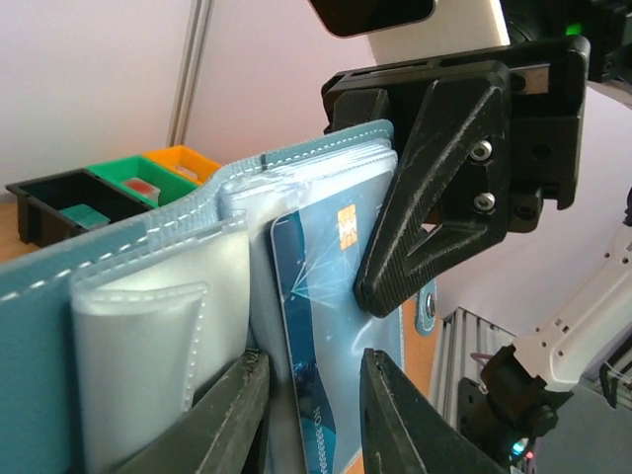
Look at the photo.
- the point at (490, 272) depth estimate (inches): 29.6
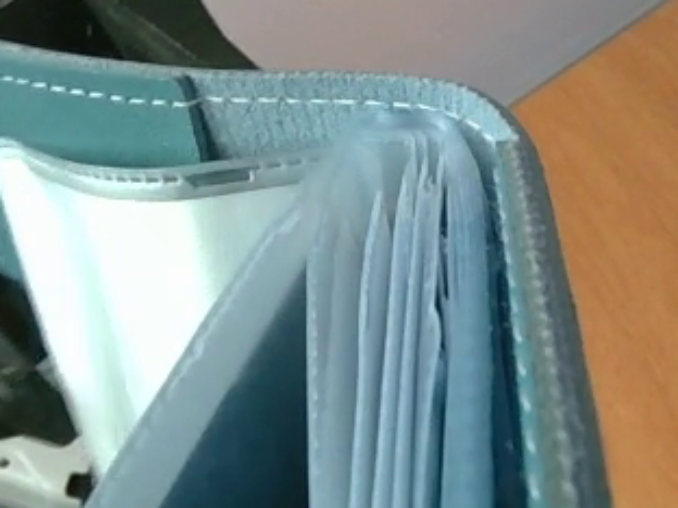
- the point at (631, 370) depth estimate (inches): 19.0
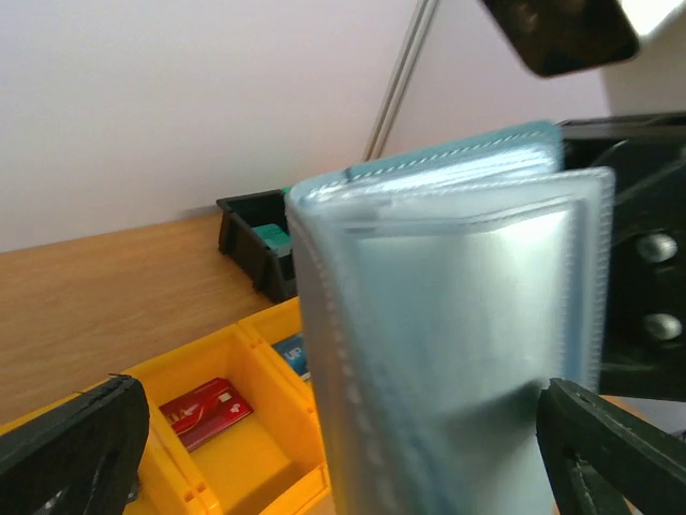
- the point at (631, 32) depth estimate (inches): 3.9
